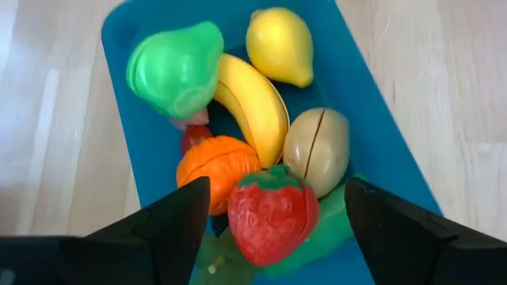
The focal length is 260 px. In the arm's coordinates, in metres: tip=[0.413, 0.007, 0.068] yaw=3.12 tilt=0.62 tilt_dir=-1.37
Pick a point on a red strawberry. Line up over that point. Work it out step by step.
Red strawberry: at (271, 215)
Going straight down, the gripper lands at: (280, 190)
Gap right in the image ≈ -0.004 m
Gap up in the image ≈ -0.010 m
Image right, in the arm's axes = (cos(yaw), sin(yaw)) = (cos(3.12), sin(3.12)) = (-1.000, 0.022)
Image up, in the arm's axes = (-sin(yaw), cos(yaw)) = (-0.022, -1.000)
Move = gap right * image right + gap up * image up = -0.004 * (-1.000, 0.022) + (-0.010) * (-0.022, -1.000) = (0.004, 0.010) m
New position = tip + move = (0.413, 0.007) + (0.004, 0.010) = (0.417, 0.017) m
Length of the move = sqrt(0.004^2 + 0.010^2) = 0.011 m
Already lined up (within 0.02 m)? 0.011 < 0.02, so yes
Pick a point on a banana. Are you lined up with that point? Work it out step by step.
Banana: at (252, 103)
Going straight down, the gripper lands at: (280, 190)
Gap right in the image ≈ -0.017 m
Gap up in the image ≈ 0.056 m
Image right, in the arm's axes = (cos(yaw), sin(yaw)) = (cos(3.12), sin(3.12)) = (-1.000, 0.022)
Image up, in the arm's axes = (-sin(yaw), cos(yaw)) = (-0.022, -1.000)
Move = gap right * image right + gap up * image up = -0.017 * (-1.000, 0.022) + 0.056 * (-0.022, -1.000) = (0.016, -0.056) m
New position = tip + move = (0.413, 0.007) + (0.016, -0.056) = (0.429, -0.049) m
Length of the move = sqrt(0.016^2 + (-0.056)^2) = 0.058 m
Lined up (within 0.02 m)? 0.058 >= 0.02, so no
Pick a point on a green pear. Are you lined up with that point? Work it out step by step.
Green pear: at (176, 70)
Going straight down, the gripper lands at: (280, 190)
Gap right in the image ≈ -0.051 m
Gap up in the image ≈ 0.062 m
Image right, in the arm's axes = (cos(yaw), sin(yaw)) = (cos(3.12), sin(3.12)) = (-1.000, 0.022)
Image up, in the arm's axes = (-sin(yaw), cos(yaw)) = (-0.022, -1.000)
Move = gap right * image right + gap up * image up = -0.051 * (-1.000, 0.022) + 0.062 * (-0.022, -1.000) = (0.050, -0.063) m
New position = tip + move = (0.413, 0.007) + (0.050, -0.063) = (0.463, -0.056) m
Length of the move = sqrt(0.050^2 + (-0.063)^2) = 0.080 m
Lined up (within 0.02 m)? 0.080 >= 0.02, so no
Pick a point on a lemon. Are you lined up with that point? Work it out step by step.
Lemon: at (279, 45)
Going straight down, the gripper lands at: (280, 190)
Gap right in the image ≈ 0.000 m
Gap up in the image ≈ 0.089 m
Image right, in the arm's axes = (cos(yaw), sin(yaw)) = (cos(3.12), sin(3.12)) = (-1.000, 0.022)
Image up, in the arm's axes = (-sin(yaw), cos(yaw)) = (-0.022, -1.000)
Move = gap right * image right + gap up * image up = 0.000 * (-1.000, 0.022) + 0.089 * (-0.022, -1.000) = (-0.002, -0.089) m
New position = tip + move = (0.413, 0.007) + (-0.002, -0.089) = (0.411, -0.082) m
Length of the move = sqrt((-0.002)^2 + (-0.089)^2) = 0.089 m
Lined up (within 0.02 m)? 0.089 >= 0.02, so no
